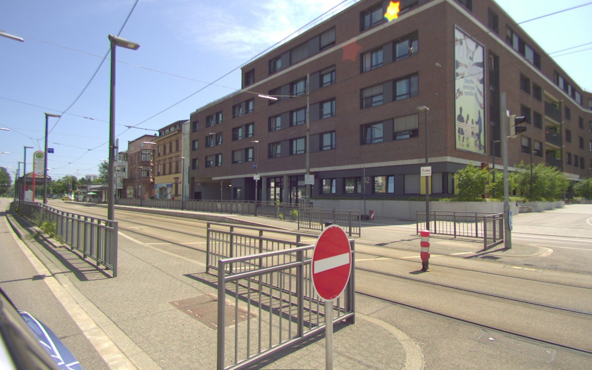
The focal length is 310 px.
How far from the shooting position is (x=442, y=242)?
1038 cm

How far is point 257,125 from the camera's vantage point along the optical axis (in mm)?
36056

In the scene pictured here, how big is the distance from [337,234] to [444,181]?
11.9 m

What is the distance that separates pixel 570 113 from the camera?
134 ft

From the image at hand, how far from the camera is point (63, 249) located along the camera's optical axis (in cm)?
829

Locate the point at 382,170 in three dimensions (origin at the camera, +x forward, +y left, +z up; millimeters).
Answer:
(23711, -7014, 1028)

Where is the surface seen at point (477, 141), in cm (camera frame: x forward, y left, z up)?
(2310, -1394, 312)

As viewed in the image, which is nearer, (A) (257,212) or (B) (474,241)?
(B) (474,241)

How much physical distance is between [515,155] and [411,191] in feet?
43.4

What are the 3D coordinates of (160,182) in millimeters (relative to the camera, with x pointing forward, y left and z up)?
(59706, 25448, 381)

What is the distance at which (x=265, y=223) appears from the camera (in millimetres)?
16071

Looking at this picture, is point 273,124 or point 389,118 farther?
point 273,124

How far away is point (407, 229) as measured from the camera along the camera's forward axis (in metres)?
15.0

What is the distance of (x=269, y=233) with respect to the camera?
13135mm

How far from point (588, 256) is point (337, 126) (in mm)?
20855

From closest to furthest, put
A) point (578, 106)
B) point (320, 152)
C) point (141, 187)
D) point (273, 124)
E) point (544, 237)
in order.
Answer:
point (544, 237) → point (320, 152) → point (273, 124) → point (578, 106) → point (141, 187)

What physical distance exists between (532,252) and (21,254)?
522 inches

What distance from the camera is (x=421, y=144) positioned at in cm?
2140

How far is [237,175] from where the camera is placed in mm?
38842

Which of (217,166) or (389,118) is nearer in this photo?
(389,118)

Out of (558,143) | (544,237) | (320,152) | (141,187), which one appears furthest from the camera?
(141,187)

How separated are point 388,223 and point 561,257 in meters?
11.1

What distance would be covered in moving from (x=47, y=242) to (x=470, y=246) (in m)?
12.6
